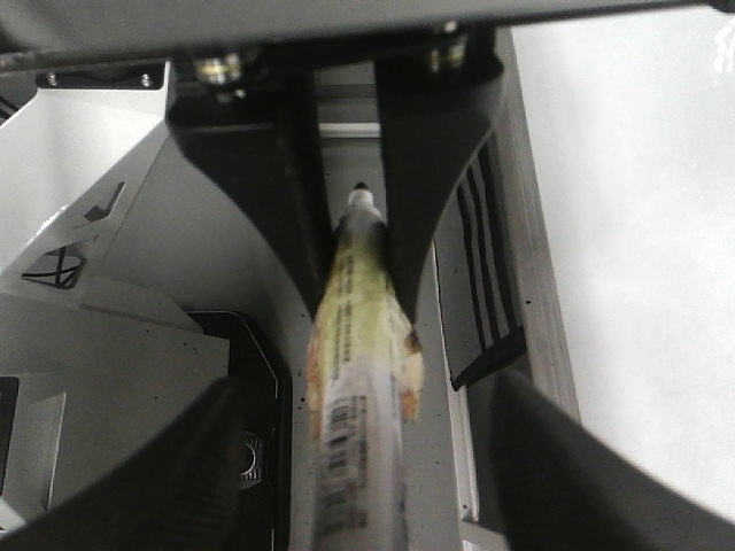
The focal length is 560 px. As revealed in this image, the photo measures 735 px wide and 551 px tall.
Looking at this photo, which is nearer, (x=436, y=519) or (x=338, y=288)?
(x=338, y=288)

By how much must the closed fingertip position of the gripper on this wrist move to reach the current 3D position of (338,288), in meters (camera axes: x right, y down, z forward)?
(-0.008, -0.026, 0.011)

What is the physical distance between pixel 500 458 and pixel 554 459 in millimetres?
30

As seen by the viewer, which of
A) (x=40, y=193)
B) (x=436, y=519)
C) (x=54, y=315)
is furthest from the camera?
(x=436, y=519)

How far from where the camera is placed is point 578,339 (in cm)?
27.6

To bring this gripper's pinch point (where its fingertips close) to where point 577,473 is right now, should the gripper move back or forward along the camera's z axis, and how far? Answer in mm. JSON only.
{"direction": "back", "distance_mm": 35}

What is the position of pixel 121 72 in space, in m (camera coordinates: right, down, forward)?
(-0.192, -0.146, 0.433)

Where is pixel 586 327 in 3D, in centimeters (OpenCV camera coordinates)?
(10.4, 3.1, 27.4)

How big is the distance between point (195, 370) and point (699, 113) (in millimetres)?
710

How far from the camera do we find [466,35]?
9.3 cm

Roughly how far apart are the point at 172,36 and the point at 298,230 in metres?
0.054

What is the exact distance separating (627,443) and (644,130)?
145 mm

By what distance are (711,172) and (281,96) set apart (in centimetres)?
21.7

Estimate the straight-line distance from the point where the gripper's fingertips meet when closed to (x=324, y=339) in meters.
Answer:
0.019

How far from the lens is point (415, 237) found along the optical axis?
0.407 feet

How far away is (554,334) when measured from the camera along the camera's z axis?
0.931 ft

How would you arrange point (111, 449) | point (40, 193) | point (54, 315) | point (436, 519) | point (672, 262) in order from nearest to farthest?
1. point (672, 262)
2. point (40, 193)
3. point (54, 315)
4. point (111, 449)
5. point (436, 519)

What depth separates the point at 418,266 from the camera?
0.427 ft

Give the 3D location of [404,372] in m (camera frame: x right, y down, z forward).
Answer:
(0.007, 0.022, 0.116)

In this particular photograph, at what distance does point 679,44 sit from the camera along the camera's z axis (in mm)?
265

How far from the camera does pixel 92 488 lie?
0.075 metres

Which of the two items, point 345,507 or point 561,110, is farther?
point 561,110

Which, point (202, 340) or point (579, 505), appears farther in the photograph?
point (202, 340)

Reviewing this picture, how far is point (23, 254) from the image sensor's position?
0.432 m

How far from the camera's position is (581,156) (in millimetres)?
293

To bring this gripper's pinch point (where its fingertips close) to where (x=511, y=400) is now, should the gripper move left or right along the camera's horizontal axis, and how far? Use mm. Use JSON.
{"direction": "right", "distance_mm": 26}

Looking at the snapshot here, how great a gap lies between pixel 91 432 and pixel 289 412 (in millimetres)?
548
